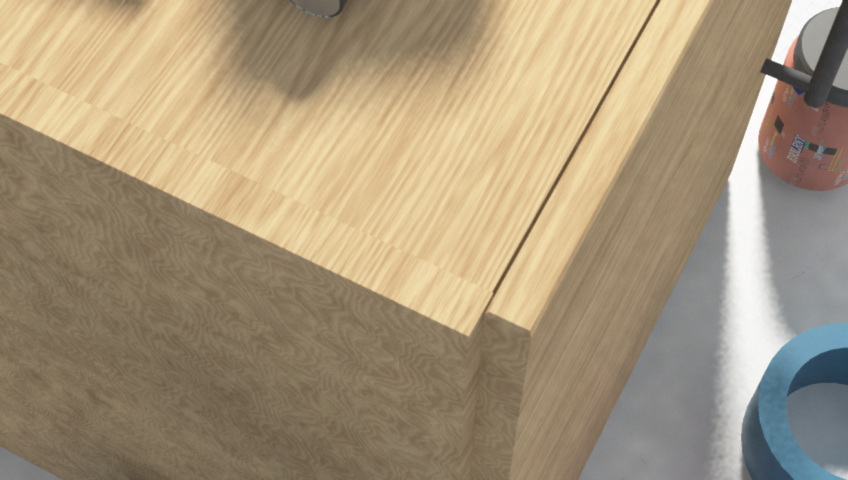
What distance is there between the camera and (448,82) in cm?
43.8

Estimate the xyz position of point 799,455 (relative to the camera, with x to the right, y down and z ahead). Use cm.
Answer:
(19.4, 11.1, 77.9)

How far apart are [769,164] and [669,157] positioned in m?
0.396

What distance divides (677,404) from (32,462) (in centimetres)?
35.8

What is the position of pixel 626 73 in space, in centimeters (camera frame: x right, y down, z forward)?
(5.9, -4.9, 43.9)

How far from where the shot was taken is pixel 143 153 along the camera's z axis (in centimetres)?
42.5

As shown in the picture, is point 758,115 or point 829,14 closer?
point 829,14

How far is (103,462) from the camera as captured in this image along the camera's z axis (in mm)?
737

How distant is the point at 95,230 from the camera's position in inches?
18.60

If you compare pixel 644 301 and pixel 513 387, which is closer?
pixel 513 387

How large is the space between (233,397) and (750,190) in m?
0.460

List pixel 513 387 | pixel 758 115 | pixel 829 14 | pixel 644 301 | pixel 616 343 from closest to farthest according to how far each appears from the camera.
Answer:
pixel 513 387 < pixel 616 343 < pixel 644 301 < pixel 829 14 < pixel 758 115

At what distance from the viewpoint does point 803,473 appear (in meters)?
0.774

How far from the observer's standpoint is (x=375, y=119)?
43.1 centimetres

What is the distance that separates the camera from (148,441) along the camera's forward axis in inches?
25.95

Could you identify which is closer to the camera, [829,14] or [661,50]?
[661,50]

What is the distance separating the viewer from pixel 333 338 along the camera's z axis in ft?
1.470

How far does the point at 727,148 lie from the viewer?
30.99 inches

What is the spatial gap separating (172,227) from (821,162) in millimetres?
535

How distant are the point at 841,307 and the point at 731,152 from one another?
0.121 meters

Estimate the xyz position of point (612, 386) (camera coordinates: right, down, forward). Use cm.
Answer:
(9.5, 7.4, 75.7)

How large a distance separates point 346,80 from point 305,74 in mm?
12

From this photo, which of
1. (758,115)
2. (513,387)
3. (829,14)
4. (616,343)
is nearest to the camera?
(513,387)
